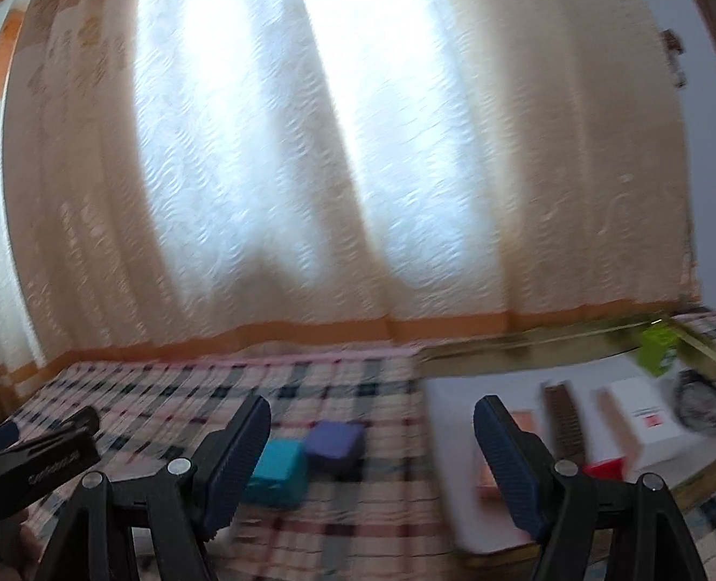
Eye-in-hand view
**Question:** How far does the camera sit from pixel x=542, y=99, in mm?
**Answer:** It's about 277 mm away.

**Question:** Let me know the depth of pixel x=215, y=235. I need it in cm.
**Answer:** That's 39.1 cm.

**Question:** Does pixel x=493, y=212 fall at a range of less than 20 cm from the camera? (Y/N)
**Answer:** N.

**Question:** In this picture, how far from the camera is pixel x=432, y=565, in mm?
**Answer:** It's 128 mm away.

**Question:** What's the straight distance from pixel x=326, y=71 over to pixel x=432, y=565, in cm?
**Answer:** Around 42.4 cm.

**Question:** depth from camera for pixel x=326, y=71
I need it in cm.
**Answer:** Approximately 29.7 cm.

